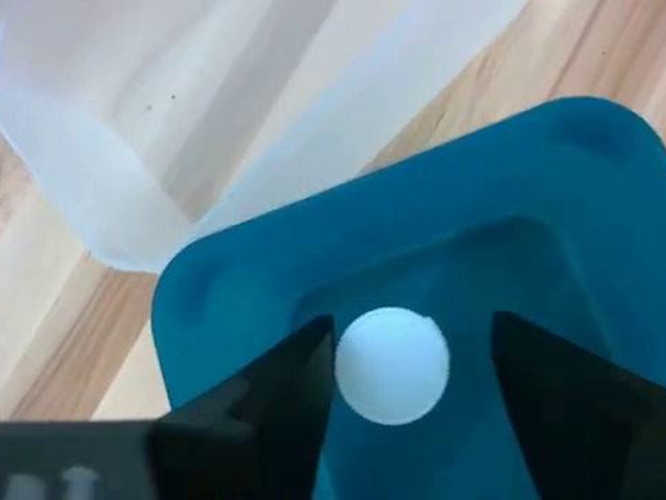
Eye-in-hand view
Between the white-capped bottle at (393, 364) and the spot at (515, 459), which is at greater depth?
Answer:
spot at (515, 459)
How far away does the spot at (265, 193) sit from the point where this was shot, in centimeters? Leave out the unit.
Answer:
18.8
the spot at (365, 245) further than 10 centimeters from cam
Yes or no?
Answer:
Yes.
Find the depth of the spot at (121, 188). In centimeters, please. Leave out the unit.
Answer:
20.5
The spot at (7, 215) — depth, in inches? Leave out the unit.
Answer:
8.6
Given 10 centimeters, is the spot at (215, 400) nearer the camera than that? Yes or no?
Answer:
Yes.
